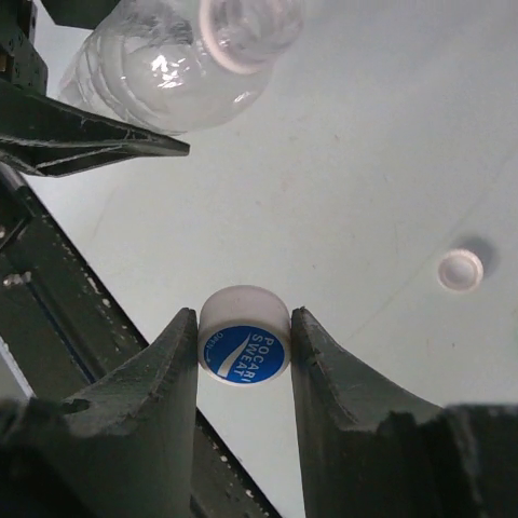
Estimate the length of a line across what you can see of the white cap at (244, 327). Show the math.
Real span: about 3.0 cm
Edge pixels: (244, 286), (244, 385)
Apparent span = 385 - 286 = 99 px
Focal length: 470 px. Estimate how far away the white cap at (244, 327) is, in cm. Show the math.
Distance from the camera = focal length * real span / apparent span = 470 * 3.0 / 99 = 14.2 cm
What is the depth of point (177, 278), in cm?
41.9
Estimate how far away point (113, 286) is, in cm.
44.2
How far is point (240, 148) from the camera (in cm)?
41.5
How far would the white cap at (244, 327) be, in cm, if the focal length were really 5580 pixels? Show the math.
Distance from the camera = focal length * real span / apparent span = 5580 * 3.0 / 99 = 169.1 cm
